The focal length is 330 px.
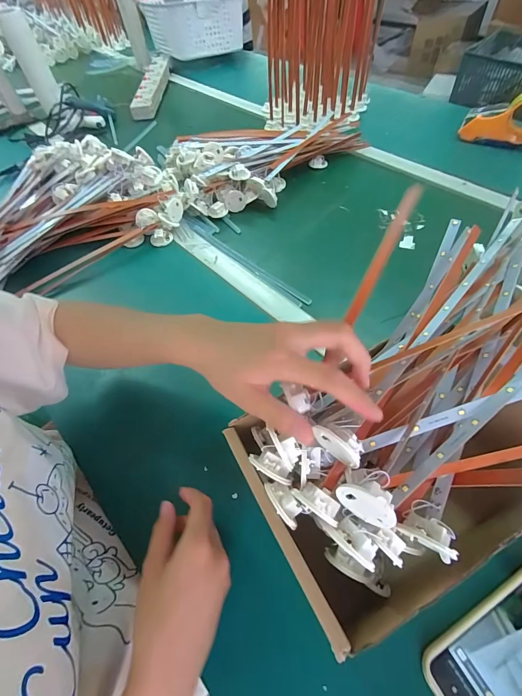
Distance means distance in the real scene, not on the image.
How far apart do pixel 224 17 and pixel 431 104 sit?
684 mm

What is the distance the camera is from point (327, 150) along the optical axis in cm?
69.1

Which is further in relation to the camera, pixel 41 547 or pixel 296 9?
pixel 296 9

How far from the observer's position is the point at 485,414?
0.229m

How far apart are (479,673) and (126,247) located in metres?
0.675

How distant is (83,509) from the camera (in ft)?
1.190

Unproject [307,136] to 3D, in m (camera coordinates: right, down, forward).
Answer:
(0.097, -0.429, 0.674)

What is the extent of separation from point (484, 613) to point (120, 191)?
0.740 m

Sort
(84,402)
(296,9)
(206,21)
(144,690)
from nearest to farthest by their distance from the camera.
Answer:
(144,690)
(84,402)
(296,9)
(206,21)

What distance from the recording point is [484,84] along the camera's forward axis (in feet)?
5.999

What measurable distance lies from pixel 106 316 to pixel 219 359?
5.93 inches

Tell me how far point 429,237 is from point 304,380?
464 mm

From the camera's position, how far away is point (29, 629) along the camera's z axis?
18.7cm

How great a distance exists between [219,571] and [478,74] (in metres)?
2.700

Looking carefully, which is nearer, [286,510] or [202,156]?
[286,510]

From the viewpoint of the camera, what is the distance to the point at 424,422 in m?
0.241

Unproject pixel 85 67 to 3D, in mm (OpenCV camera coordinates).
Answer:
(-627, -1004, 1198)

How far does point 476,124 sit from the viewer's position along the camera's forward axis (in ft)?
2.219

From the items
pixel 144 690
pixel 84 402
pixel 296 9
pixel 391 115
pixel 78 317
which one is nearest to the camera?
pixel 144 690

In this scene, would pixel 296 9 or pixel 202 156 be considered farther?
pixel 296 9

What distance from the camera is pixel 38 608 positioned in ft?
0.653

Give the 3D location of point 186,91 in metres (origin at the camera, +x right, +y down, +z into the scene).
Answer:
(-0.223, -0.775, 1.007)

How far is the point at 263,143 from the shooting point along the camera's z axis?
0.664m
